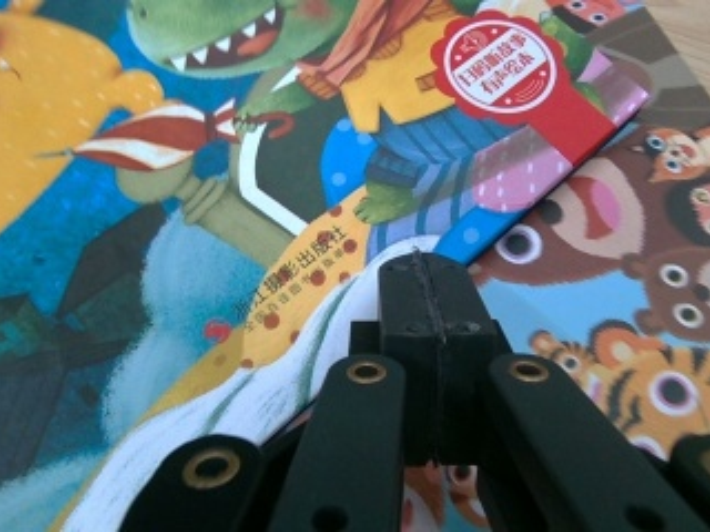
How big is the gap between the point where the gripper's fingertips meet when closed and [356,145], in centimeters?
4.1

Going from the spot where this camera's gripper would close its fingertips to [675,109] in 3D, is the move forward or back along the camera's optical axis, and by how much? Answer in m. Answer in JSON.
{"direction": "forward", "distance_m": 0.018}

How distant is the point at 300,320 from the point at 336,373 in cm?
3.1

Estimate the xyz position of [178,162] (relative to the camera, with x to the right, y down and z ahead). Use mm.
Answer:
(-46, -27, 128)

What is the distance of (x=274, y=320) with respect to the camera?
99mm

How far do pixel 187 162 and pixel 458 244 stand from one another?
0.073 m

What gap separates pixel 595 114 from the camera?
124 millimetres

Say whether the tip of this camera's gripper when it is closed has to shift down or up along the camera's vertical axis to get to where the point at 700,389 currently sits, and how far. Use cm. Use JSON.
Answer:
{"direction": "down", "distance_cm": 1.9}

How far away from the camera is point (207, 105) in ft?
0.452

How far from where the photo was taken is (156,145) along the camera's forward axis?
0.132 m

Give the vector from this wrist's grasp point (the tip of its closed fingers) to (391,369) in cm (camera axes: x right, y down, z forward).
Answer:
(-0.9, 0.8, -4.4)

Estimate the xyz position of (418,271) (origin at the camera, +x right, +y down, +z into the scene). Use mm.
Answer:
(12, 1, 91)

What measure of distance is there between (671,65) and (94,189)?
0.167m

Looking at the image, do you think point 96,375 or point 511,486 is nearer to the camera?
point 511,486

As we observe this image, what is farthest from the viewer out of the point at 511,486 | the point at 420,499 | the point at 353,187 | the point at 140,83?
the point at 140,83

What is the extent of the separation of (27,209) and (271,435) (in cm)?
9.2

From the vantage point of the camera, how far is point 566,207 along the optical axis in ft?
0.397

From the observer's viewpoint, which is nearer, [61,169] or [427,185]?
[427,185]

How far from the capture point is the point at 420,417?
74 millimetres

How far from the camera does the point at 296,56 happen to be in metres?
0.144

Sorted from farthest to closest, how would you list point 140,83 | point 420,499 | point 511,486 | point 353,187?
point 140,83
point 353,187
point 420,499
point 511,486

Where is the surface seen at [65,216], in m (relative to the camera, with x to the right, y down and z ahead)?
(-0.072, -0.013, 0.124)

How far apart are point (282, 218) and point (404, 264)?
0.112 ft

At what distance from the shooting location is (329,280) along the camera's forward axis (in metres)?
0.101

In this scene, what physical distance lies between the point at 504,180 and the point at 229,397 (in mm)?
83

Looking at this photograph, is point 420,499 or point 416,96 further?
point 416,96

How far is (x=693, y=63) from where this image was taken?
165 mm
